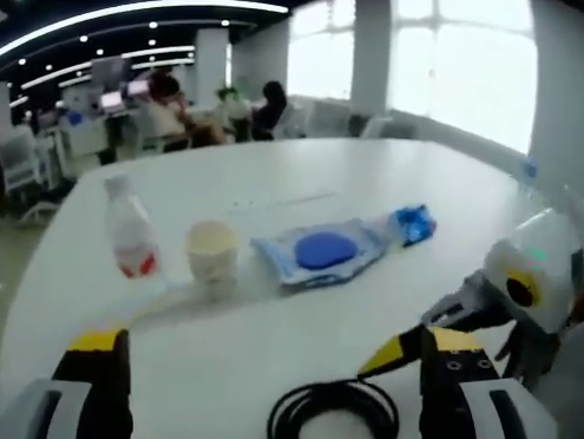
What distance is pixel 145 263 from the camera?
0.228 m

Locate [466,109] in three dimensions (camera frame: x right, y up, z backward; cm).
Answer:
(170.2, 106.0, -180.8)

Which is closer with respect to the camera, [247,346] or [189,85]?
[247,346]

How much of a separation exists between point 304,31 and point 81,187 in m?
4.315

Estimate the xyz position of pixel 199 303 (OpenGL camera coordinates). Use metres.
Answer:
(-0.115, -0.106, -0.288)

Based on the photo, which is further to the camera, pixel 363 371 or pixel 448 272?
pixel 448 272

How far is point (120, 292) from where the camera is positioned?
28.0 cm

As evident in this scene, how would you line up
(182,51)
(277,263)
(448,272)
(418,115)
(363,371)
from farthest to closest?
(182,51), (418,115), (448,272), (277,263), (363,371)

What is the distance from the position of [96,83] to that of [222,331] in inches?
128.11

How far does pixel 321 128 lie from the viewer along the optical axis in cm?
248.7

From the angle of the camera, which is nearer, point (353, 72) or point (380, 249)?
point (380, 249)

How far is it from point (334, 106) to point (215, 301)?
8.342 feet

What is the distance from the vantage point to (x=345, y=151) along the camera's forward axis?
1.049 metres

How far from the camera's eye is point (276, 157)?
88.5 cm

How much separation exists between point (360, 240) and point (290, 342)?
0.761ft

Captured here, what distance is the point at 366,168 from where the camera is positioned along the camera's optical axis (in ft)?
2.791

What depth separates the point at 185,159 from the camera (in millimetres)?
839

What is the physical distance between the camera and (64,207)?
47.8cm

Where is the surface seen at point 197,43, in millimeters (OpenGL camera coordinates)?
(-1954, 3861, -4167)

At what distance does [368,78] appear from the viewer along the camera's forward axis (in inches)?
105.88

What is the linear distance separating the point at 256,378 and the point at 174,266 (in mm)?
215

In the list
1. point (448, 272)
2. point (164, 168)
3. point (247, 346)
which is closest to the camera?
point (247, 346)

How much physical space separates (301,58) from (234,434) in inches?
182.98
